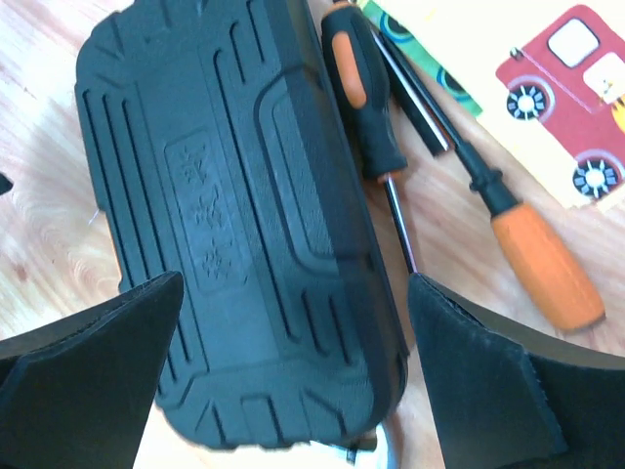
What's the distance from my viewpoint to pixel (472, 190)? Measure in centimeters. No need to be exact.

About 20 centimeters.

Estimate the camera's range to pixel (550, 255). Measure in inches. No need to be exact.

About 7 inches.

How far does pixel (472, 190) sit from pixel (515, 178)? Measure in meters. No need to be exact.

About 0.02 meters.

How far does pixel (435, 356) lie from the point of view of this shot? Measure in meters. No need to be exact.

About 0.12 meters.

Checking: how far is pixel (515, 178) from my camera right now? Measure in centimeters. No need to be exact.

About 20 centimeters.

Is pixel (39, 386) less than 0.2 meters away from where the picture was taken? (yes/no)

Yes.

